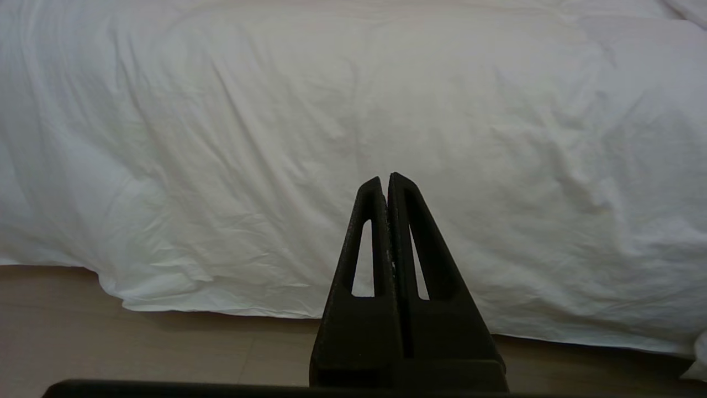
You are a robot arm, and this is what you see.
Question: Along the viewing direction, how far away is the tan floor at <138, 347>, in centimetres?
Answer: Roughly 75.6cm.

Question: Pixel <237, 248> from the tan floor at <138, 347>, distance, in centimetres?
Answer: The distance is about 43.3cm.

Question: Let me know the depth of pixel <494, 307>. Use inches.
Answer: That's 21.4in.

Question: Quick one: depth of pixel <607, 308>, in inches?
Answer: I'd estimate 19.8in.

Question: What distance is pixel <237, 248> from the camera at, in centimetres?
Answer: Approximately 53.5cm.

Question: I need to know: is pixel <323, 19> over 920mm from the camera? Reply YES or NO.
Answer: NO

